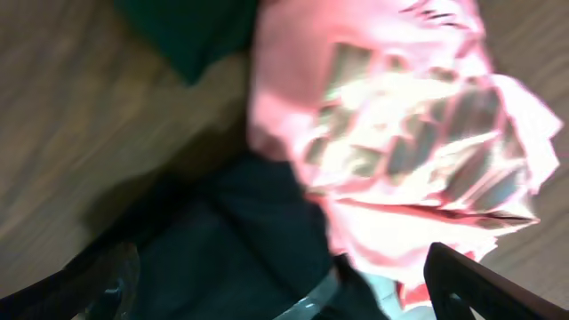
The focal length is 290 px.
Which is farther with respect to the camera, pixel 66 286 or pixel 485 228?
pixel 485 228

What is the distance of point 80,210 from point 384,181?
0.184 m

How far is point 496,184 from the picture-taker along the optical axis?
5.61 inches

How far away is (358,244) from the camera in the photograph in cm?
17.4

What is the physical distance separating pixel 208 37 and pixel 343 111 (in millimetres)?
74

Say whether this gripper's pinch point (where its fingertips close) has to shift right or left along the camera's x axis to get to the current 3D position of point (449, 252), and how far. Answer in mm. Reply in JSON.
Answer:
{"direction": "right", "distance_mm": 49}

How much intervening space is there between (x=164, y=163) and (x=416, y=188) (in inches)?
5.76

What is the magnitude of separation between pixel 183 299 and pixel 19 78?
15.2 centimetres

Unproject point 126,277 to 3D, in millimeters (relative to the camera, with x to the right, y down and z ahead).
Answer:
(-48, 37, 88)

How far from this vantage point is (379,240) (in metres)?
0.169

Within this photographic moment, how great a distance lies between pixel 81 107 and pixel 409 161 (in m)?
0.186

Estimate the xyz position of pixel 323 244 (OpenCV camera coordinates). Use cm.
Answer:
(2.3, 4.8, 16.1)

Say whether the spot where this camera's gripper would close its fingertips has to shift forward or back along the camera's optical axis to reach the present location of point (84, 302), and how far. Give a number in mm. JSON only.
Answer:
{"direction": "back", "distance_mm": 24}

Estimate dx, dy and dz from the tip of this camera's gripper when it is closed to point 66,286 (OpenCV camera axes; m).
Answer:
(-0.048, -0.006, -0.030)

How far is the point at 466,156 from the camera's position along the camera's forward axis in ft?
0.465

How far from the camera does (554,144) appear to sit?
0.205 m

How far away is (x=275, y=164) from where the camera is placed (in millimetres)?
149

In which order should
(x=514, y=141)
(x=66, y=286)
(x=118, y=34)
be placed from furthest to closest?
1. (x=118, y=34)
2. (x=514, y=141)
3. (x=66, y=286)

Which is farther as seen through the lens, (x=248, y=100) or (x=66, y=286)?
(x=248, y=100)

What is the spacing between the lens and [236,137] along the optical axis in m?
0.179

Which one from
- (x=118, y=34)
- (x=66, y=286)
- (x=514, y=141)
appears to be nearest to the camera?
(x=66, y=286)

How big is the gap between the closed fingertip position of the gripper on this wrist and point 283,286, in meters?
0.069

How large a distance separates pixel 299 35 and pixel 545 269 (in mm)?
268

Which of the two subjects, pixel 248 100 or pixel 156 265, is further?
pixel 248 100

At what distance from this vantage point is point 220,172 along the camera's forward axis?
0.157 metres

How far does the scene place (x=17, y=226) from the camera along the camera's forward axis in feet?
0.582

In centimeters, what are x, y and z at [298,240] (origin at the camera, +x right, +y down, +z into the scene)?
(0.9, 4.3, 15.3)
